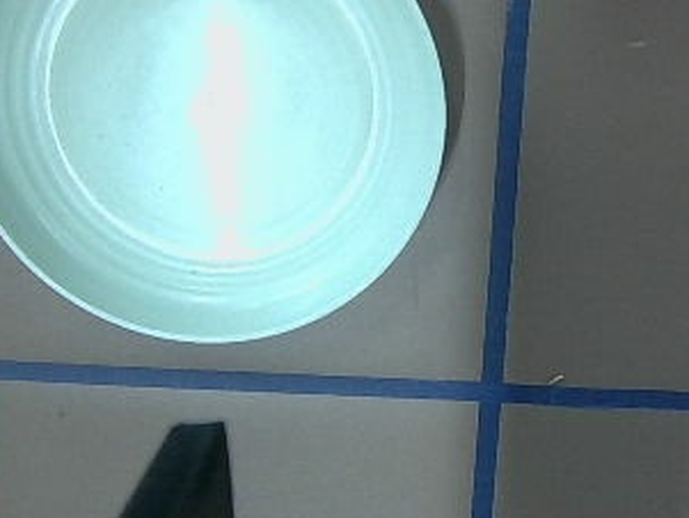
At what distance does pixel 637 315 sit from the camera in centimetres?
47.4

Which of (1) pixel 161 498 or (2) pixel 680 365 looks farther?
(2) pixel 680 365

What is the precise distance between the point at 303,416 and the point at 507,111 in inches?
6.77

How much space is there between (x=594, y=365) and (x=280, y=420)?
14.8cm

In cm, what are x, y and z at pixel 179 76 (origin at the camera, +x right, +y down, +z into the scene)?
(-6.8, -7.6, 45.4)

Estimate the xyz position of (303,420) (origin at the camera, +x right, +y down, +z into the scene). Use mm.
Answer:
(-18, 75, 511)

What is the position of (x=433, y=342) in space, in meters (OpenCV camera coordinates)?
(0.041, 0.038, 0.490)

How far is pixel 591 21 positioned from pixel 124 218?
217mm

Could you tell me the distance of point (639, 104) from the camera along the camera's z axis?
17.36 inches

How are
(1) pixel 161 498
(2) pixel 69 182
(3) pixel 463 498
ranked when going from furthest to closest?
(3) pixel 463 498 → (2) pixel 69 182 → (1) pixel 161 498

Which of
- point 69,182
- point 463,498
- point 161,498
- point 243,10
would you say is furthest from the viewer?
point 463,498

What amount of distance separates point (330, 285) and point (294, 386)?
6.4 centimetres

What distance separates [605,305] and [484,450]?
91 mm

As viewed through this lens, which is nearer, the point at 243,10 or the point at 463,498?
the point at 243,10

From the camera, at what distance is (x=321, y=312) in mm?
463

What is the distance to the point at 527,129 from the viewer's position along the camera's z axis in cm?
45.1

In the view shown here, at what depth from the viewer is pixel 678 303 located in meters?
0.47

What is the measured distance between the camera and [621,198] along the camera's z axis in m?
0.46

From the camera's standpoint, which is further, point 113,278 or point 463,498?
point 463,498

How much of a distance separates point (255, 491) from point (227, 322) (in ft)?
0.32

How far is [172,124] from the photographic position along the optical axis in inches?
18.18

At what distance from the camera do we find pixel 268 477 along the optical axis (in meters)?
0.52

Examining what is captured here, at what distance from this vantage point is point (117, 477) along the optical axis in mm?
532
